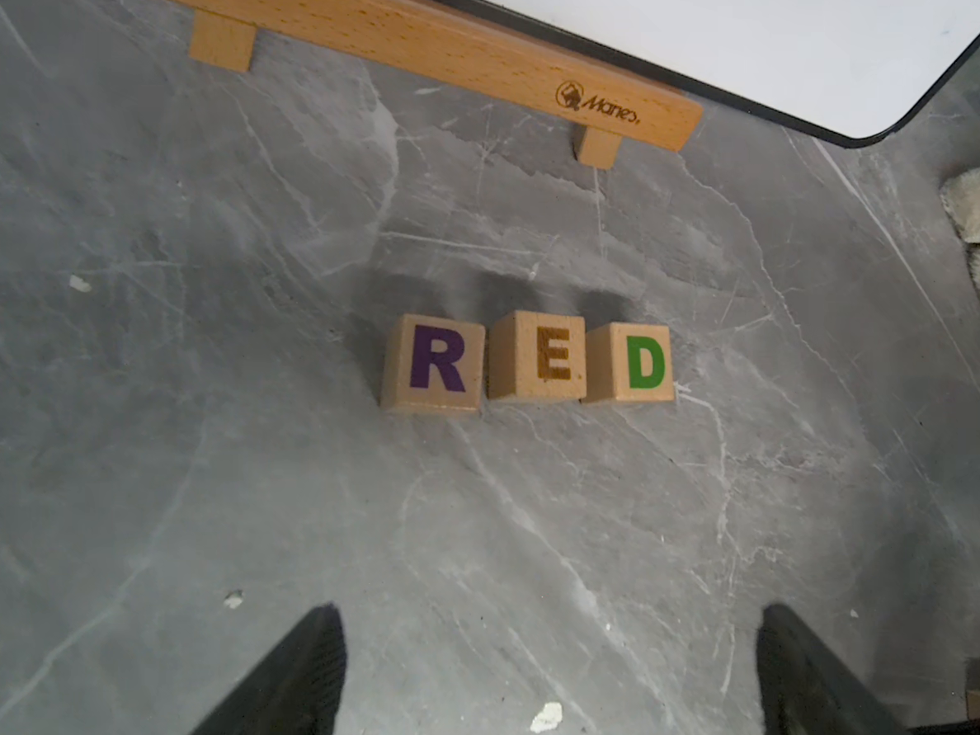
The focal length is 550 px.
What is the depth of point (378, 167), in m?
0.222
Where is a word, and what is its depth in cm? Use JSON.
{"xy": [535, 362], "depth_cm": 20.3}
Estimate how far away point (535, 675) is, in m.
0.210
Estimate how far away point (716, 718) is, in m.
0.240
